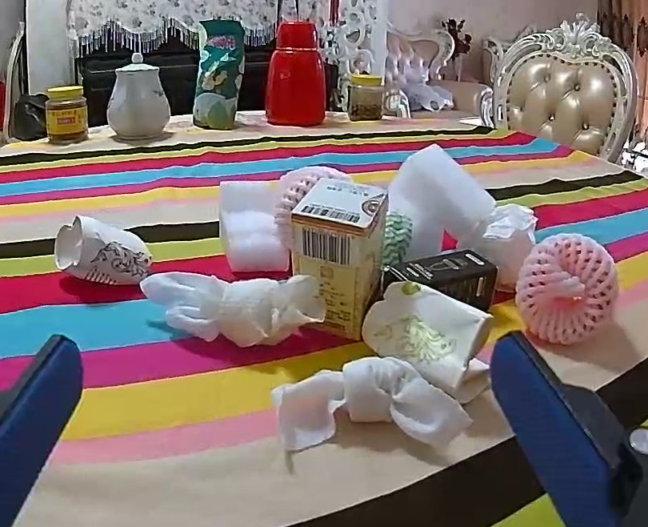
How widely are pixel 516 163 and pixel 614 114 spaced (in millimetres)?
690

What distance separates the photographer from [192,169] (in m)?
0.724

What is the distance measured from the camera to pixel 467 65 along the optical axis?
3.980 metres

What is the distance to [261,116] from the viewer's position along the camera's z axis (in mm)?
1145

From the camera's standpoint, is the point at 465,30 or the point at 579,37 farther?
the point at 465,30

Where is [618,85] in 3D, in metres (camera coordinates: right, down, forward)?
(0.902, -0.502, 1.229)

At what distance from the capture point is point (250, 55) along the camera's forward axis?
2700 millimetres

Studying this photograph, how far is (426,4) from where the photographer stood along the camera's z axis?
3.615 m

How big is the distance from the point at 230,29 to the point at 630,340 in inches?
36.64

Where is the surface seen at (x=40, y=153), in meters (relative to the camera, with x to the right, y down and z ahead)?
(-0.519, -0.190, 0.780)

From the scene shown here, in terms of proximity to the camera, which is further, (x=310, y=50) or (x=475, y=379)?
(x=310, y=50)

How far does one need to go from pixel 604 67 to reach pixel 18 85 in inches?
115.85

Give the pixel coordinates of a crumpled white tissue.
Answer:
[370, 400]

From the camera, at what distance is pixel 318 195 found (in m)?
0.322

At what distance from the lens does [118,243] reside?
385 mm

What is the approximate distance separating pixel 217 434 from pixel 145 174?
0.531 metres

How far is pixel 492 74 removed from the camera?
4.016m

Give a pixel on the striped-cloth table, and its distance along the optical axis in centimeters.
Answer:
(162, 444), 24.5 centimeters

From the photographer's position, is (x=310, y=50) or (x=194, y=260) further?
(x=310, y=50)
